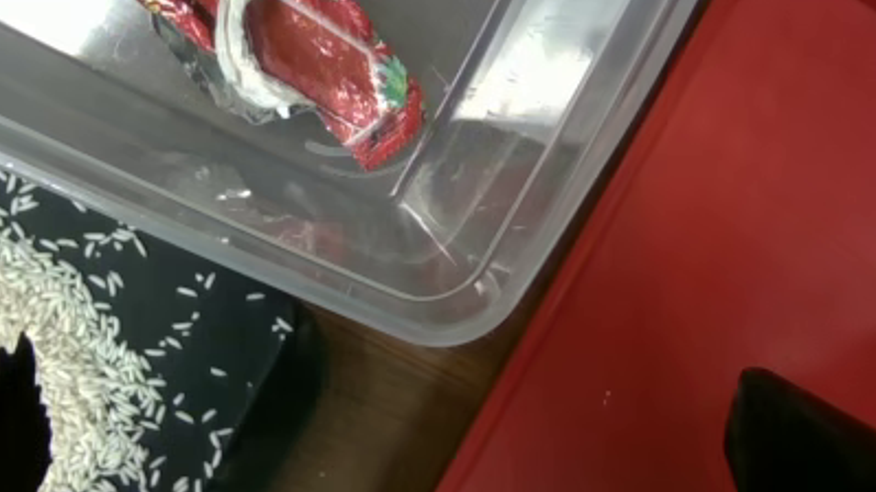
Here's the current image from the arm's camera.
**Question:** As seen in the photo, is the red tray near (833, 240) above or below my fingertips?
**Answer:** Above.

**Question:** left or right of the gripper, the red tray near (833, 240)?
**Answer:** Right.

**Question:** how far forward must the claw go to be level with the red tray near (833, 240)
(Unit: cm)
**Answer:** 16.9 centimetres.

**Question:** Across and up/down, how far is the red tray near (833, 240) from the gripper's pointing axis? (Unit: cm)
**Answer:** Right 17.9 centimetres and down 8.4 centimetres.

